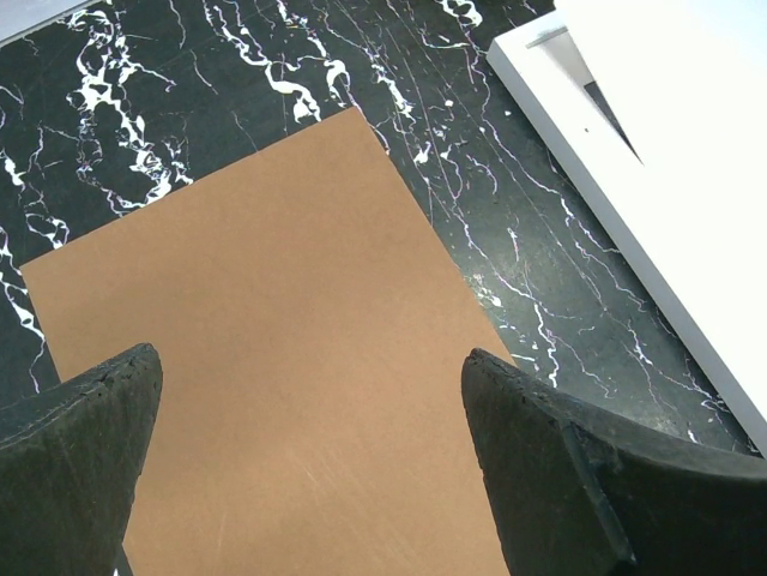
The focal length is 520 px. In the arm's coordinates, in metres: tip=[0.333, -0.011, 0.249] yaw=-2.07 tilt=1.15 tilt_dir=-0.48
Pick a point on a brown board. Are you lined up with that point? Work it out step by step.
Brown board: at (279, 275)
Spot straight below the gripper: (325, 406)
Offset right in the picture ~ -0.034 m
Offset up in the picture ~ 0.098 m
Picture right, in the arm's axes = (cos(yaw), sin(yaw)) = (cos(-2.07), sin(-2.07)) = (-0.479, -0.878)
Picture up, in the arm's axes = (-sin(yaw), cos(yaw)) = (0.878, -0.479)
Move = offset right * picture right + offset up * picture up = -0.034 * (-0.479, -0.878) + 0.098 * (0.878, -0.479) = (0.102, -0.017) m
Goal = tip + move = (0.333, -0.011) + (0.102, -0.017) = (0.435, -0.028) m
Distance to move = sqrt(0.102**2 + (-0.017)**2) = 0.103 m
Lined up (within 0.02 m)? 0.103 >= 0.02, so no
